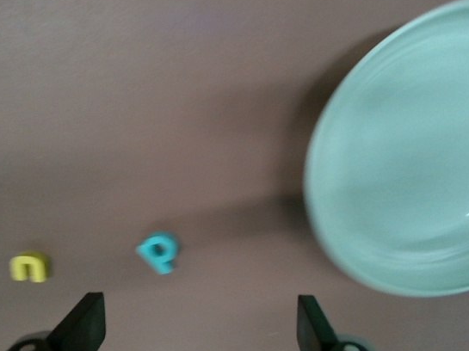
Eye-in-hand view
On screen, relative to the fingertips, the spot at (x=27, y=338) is lower.
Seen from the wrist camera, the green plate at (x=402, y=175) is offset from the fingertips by 14 centimeters to the right.
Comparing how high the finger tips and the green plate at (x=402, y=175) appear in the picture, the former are lower.
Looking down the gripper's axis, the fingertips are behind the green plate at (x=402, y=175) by 8 centimeters.
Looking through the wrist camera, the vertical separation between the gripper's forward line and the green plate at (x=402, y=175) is 6 centimeters up.
